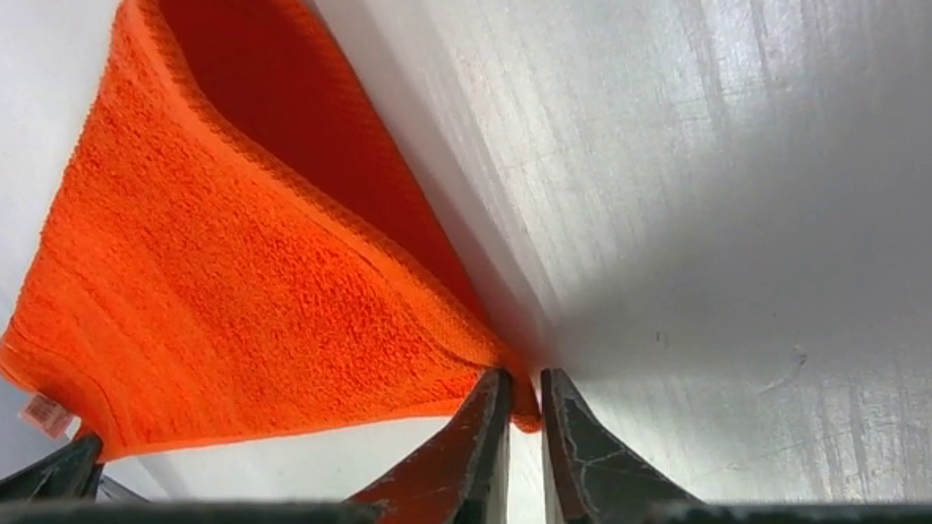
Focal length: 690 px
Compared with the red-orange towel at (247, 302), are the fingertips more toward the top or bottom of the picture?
bottom

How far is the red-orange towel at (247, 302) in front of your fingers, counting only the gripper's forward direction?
0.045 m

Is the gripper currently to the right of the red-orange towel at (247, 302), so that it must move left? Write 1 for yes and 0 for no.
1

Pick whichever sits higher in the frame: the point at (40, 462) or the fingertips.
the fingertips

